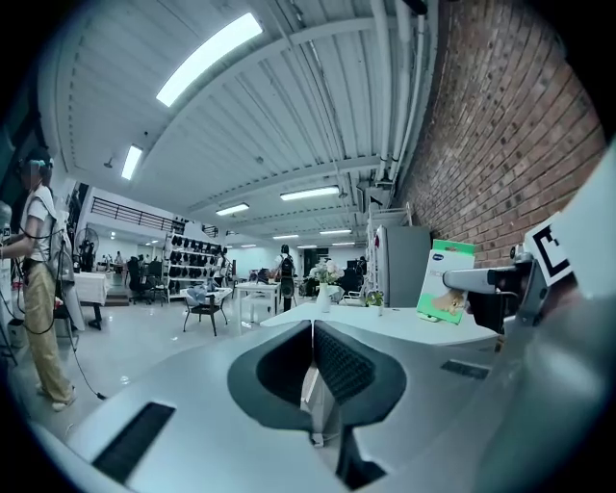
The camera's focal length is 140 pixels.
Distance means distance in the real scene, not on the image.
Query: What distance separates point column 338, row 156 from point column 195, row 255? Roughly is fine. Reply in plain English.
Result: ~4.6m
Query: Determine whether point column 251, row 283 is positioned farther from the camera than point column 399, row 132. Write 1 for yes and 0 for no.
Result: 1
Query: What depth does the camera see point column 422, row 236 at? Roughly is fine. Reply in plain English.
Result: Maybe 1.4m.
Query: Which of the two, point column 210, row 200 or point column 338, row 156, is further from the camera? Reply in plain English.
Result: The more distant is point column 210, row 200.
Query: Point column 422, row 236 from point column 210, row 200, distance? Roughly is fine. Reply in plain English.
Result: approx 4.7m
